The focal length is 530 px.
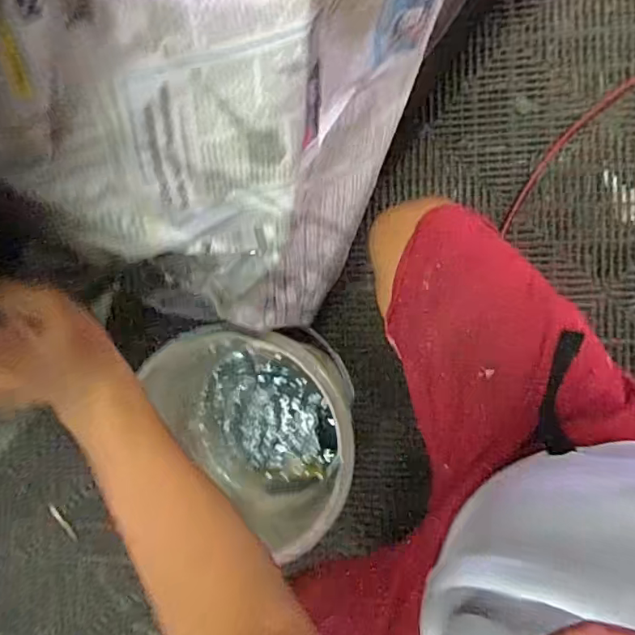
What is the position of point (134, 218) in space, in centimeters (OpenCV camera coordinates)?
(-10.8, -5.9, 31.6)

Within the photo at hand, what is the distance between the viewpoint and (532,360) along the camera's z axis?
0.558 meters

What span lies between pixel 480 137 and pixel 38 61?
0.808 metres

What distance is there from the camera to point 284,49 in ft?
1.026

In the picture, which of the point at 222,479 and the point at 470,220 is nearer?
the point at 470,220

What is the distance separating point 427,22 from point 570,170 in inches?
17.42

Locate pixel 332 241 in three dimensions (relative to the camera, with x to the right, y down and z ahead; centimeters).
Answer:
(1.8, -9.2, 65.0)

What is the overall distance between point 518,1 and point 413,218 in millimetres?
530

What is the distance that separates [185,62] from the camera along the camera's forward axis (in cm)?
28.1

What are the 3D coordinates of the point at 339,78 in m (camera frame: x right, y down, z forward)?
(0.019, -0.205, 0.457)

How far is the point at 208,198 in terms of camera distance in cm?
34.7

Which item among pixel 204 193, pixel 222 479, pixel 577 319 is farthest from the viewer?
pixel 222 479

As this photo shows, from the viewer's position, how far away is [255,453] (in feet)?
2.896

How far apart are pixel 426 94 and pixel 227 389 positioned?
605 millimetres

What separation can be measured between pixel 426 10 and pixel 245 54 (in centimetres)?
33.6

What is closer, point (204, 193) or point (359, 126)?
point (204, 193)

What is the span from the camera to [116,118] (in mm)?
275

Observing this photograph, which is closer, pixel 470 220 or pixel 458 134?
pixel 470 220

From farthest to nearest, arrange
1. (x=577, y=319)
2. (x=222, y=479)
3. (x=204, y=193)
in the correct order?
(x=222, y=479), (x=577, y=319), (x=204, y=193)

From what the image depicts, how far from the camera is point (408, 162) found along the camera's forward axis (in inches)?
36.11

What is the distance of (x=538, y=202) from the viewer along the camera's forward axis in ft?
2.927

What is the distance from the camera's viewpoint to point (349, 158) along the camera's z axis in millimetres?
593

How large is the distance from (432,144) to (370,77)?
0.421 metres
